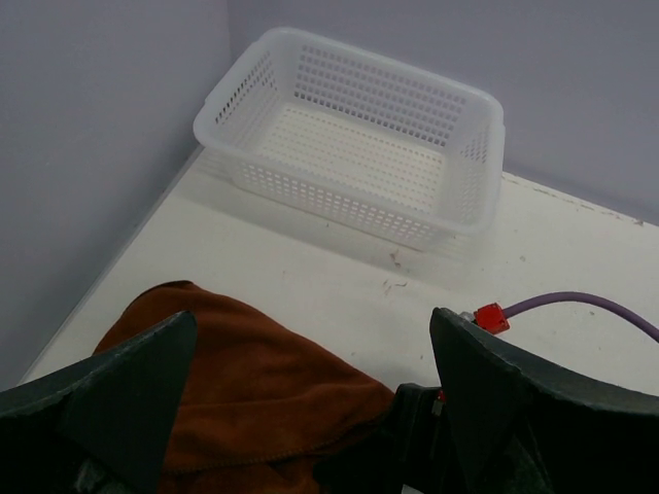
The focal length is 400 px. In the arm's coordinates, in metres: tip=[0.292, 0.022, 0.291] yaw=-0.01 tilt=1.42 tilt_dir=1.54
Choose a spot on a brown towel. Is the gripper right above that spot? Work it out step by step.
Brown towel: pixel (271, 403)
Spot straight below the gripper: (282, 431)
Error right in the picture ≈ -0.011 m
Error up in the picture ≈ 0.023 m
Picture right, in the arm's axes = (cos(yaw), sin(yaw)) = (cos(-0.01), sin(-0.01)) = (1.000, -0.010)
Picture up, in the arm's axes = (-sin(yaw), cos(yaw)) = (0.010, 1.000)
Move = error right · picture right + error up · picture up = -0.011 · (1.000, -0.010) + 0.023 · (0.010, 1.000) = (-0.011, 0.023) m
Goal = tip + move = (0.292, 0.022) + (-0.011, 0.023) = (0.281, 0.045) m
Distance to move = √((-0.011)² + 0.023²) = 0.025 m
Lined up (within 0.02 m)? 0.025 ≥ 0.02, so no
